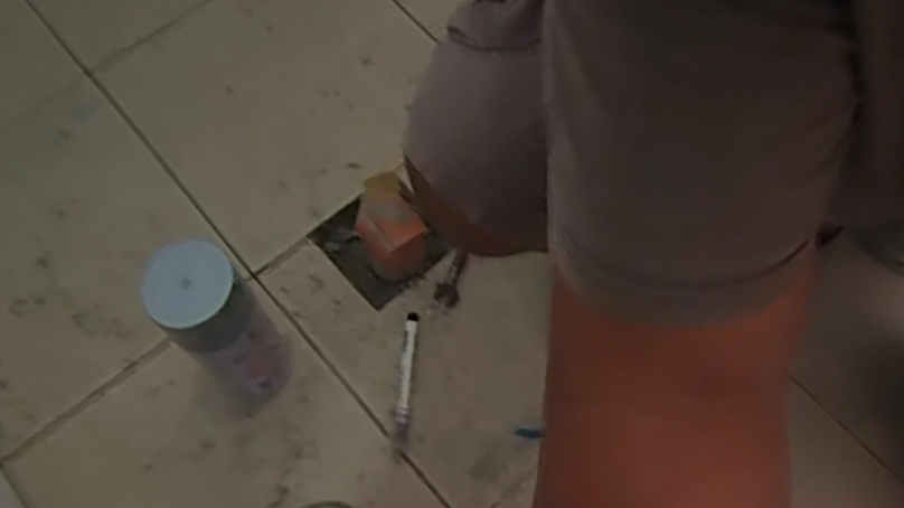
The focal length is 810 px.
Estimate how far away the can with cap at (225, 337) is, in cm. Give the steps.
Edges: (156, 252), (284, 386)
True span ~ 14.5 cm
Span in pixels = sqrt((284 - 156)**2 + (386 - 252)**2) = 185 px
Depth = focal length * true span / span in pixels = 810 * 14.5 / 185 = 63.5 cm
